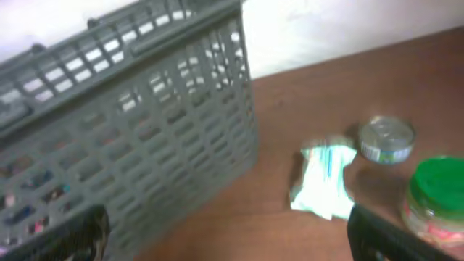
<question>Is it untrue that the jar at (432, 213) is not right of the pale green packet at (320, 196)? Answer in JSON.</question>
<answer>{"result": "yes"}</answer>
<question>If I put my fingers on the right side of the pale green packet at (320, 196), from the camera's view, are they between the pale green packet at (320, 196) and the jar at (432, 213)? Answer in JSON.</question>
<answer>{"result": "yes"}</answer>
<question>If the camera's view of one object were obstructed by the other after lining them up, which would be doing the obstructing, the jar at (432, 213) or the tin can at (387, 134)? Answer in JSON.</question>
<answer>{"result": "the jar"}</answer>
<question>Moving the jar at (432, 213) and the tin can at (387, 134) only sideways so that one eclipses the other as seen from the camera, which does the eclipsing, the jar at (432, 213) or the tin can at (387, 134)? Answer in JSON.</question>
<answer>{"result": "the jar"}</answer>
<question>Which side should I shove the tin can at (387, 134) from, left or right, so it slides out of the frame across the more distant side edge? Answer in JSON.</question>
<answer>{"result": "right"}</answer>
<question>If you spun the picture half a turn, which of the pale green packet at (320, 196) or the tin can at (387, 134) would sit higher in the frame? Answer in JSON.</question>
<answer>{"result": "the pale green packet"}</answer>
